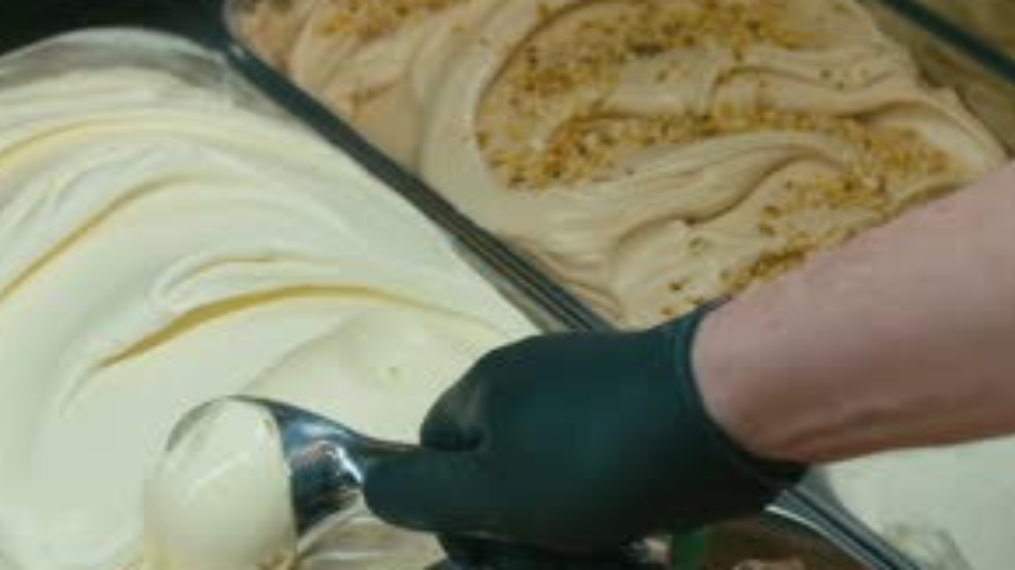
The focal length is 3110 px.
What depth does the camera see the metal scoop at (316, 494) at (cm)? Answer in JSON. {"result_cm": 106}
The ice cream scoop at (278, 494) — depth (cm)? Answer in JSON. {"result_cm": 105}
